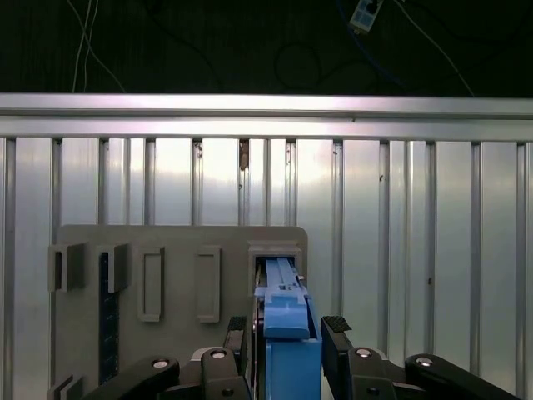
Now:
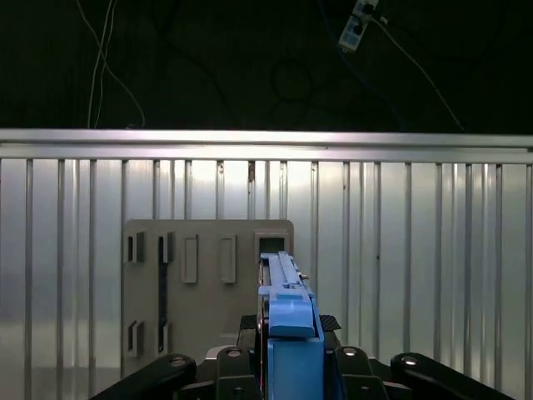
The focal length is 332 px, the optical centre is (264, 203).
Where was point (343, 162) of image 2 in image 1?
[380, 140]
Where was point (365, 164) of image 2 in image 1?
[412, 144]
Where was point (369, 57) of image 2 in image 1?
[384, 39]
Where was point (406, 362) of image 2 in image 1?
on the gripper
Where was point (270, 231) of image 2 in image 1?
[271, 244]
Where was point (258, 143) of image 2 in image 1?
[254, 114]
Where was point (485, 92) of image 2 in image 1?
[516, 78]
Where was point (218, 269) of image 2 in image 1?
[194, 301]
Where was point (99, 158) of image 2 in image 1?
[19, 136]
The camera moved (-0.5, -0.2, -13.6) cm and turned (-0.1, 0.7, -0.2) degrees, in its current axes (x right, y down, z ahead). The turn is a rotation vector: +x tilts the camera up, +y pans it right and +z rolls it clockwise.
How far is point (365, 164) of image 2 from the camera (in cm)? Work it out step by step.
Same point in image 1: (412, 144)
Lens distortion: small
Without the rotation = (412, 144) rotated by (0.1, -0.7, 0.2) degrees = (407, 144)
Parallax in x = 407 - 365 = 42 px
Pixels from centre = 407 - 264 = 143 px
Depth = (focal length * move right - pixels from centre * move ahead) / parallax = (332 * (-0.5) - 143 * (-13.6)) / 42 = (-166 - (-1944.8)) / 42 = 1778.8 / 42 = 42.4 cm
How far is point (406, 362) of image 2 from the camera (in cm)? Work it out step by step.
Same point in image 1: it moves with the camera, so can't triangulate
Depth by eye ~ 10.7 cm
